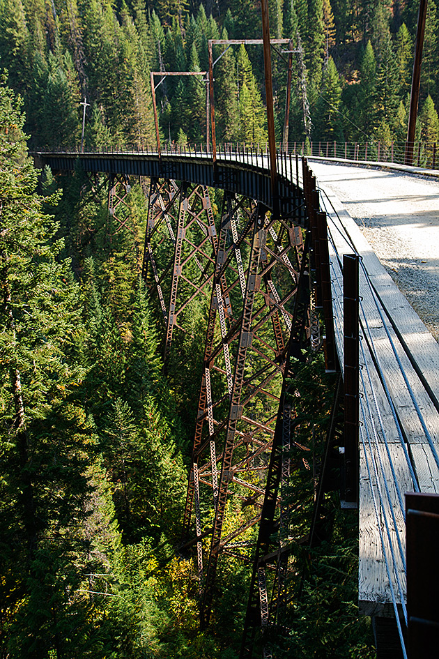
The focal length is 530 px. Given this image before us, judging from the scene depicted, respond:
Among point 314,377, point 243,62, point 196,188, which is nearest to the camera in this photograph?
point 314,377

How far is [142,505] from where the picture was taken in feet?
68.8

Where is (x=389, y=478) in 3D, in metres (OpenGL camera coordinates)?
(0.80, -0.70, -2.52)

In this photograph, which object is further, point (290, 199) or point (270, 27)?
point (270, 27)

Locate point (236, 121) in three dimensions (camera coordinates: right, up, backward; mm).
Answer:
(1782, 21679, -55719)

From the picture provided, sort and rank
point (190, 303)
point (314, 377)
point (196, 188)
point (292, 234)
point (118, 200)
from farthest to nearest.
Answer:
point (118, 200) → point (190, 303) → point (196, 188) → point (292, 234) → point (314, 377)

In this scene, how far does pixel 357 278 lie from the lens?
2.76m

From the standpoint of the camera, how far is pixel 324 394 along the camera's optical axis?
6.32m

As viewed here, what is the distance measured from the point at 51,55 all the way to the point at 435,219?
6599 centimetres

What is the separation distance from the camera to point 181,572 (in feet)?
57.8

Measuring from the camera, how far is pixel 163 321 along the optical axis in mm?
27891

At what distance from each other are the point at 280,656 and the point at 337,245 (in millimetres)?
4702

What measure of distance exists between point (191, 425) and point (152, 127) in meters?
40.4

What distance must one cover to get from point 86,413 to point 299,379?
16.7 meters

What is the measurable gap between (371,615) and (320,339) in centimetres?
565

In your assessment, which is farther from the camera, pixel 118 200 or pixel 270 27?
pixel 270 27

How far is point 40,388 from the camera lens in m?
11.4

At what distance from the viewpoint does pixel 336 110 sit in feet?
154

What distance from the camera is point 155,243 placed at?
106 feet

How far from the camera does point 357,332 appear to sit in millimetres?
2846

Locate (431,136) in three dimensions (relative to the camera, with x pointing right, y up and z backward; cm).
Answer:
(1797, 1634, -4519)

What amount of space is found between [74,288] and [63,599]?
6383 mm

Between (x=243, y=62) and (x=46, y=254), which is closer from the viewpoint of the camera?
(x=46, y=254)
